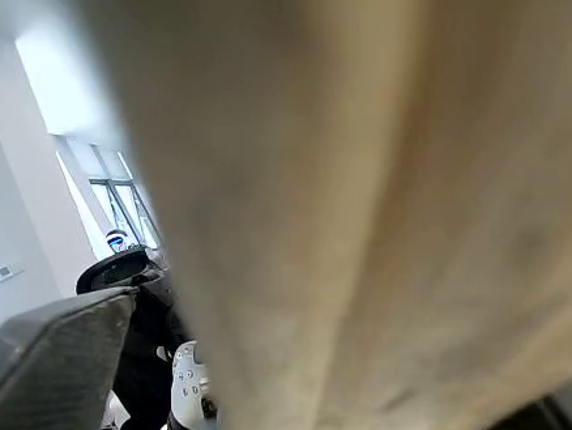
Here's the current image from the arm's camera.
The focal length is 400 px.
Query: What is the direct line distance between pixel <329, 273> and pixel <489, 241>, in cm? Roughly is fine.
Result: 3 cm
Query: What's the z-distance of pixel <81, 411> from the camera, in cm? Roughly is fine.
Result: 7 cm
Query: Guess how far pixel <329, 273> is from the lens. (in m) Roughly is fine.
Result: 0.07 m
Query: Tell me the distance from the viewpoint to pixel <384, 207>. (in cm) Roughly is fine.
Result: 7 cm
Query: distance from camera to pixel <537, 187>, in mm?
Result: 67 mm
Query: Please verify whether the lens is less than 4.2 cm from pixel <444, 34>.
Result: No
